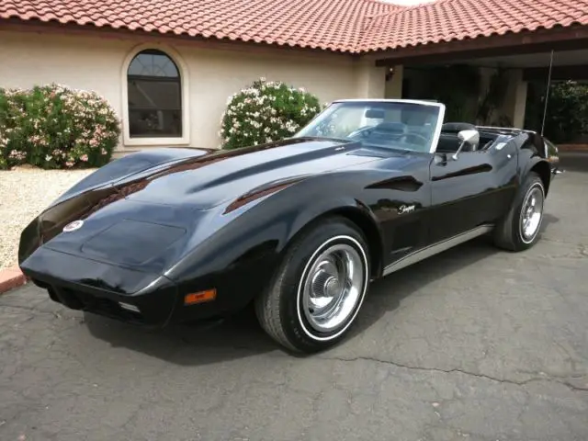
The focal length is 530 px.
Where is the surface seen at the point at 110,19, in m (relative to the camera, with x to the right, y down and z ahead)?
(-3.68, -4.03, 10.54)

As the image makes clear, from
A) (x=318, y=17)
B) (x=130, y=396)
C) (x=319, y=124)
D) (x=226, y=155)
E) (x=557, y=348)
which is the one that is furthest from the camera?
(x=318, y=17)

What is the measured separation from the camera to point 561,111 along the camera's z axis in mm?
23656

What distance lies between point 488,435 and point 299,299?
1.06m

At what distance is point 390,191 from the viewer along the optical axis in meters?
3.27

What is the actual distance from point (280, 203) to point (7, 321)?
1.99 m

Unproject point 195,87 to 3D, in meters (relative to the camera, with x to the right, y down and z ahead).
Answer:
(-2.32, -3.12, 12.34)

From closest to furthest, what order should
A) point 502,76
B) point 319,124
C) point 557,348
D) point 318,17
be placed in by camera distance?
1. point 557,348
2. point 319,124
3. point 318,17
4. point 502,76

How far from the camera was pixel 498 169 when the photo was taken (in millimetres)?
4445

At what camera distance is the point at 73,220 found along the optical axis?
3010mm

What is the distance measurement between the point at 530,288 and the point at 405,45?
9.79 meters

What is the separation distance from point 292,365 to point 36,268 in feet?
4.60

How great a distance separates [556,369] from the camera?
9.07ft

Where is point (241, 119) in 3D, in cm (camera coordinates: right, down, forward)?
(-117, -222, 1159)

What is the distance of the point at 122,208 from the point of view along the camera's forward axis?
9.70 ft

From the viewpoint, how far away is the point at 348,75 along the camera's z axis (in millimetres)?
14883

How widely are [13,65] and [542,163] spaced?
9718 millimetres

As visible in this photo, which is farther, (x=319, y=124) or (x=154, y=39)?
(x=154, y=39)

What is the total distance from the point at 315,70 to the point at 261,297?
12.3m

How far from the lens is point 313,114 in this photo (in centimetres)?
1168

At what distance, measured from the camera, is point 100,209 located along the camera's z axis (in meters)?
3.03

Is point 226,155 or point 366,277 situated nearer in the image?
point 366,277

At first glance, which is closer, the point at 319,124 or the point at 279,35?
the point at 319,124
